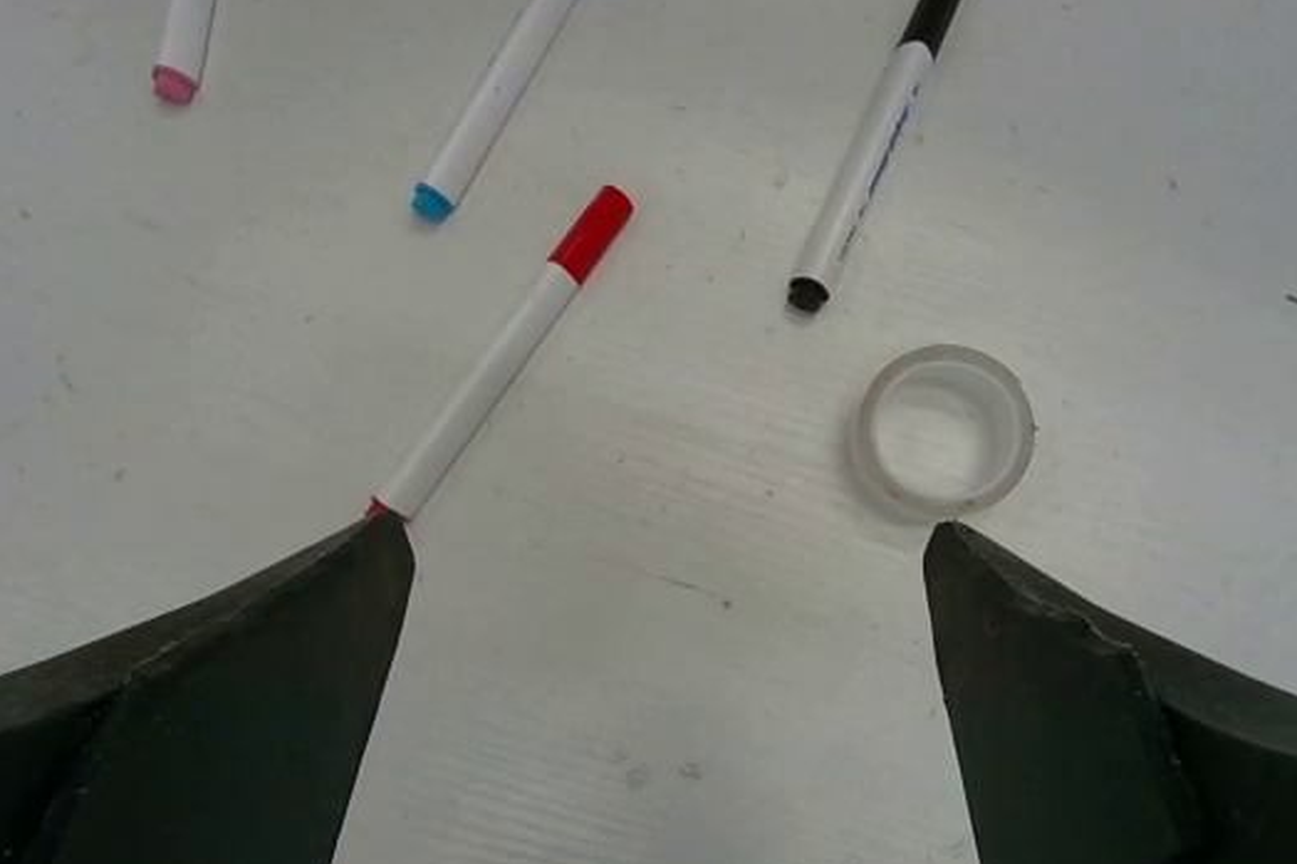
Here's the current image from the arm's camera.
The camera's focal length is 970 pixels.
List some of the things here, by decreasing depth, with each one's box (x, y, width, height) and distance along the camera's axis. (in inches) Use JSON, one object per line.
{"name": "pink marker", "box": [369, 186, 265, 334], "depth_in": 11.6}
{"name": "clear tape roll", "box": [849, 344, 188, 178], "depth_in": 11.2}

